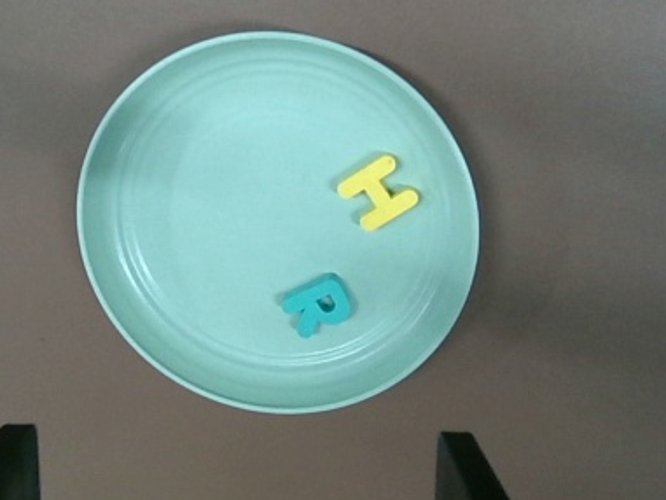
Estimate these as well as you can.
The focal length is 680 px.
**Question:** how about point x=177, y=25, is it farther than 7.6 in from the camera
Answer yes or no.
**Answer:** Yes.

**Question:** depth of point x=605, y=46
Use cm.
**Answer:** 31.3

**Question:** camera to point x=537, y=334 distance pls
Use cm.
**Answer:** 37.0

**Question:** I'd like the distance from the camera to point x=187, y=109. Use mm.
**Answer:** 330

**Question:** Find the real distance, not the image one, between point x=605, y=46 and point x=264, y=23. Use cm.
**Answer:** 15.8

